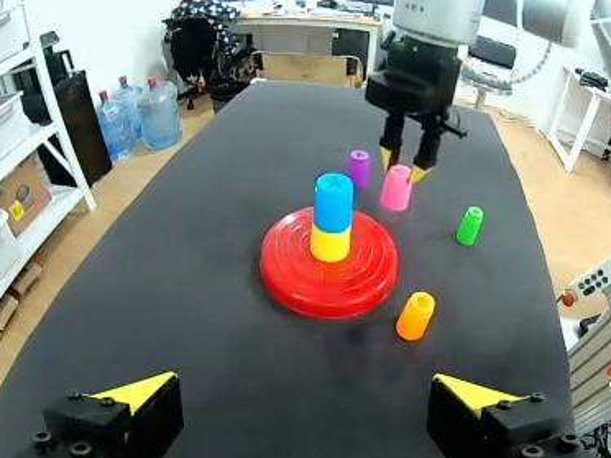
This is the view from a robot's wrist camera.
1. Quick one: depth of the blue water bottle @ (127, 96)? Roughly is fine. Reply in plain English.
The distance from the camera to the blue water bottle @ (127, 96) is 1846 millimeters.
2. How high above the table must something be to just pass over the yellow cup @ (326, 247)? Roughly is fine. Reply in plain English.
The top of the yellow cup @ (326, 247) is 56 millimeters above the table.
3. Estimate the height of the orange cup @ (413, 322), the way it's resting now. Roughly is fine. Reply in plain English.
The orange cup @ (413, 322) stands 51 millimeters high.
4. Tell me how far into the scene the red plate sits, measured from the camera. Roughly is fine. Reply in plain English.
The estimated depth of the red plate from the camera is 389 millimeters.
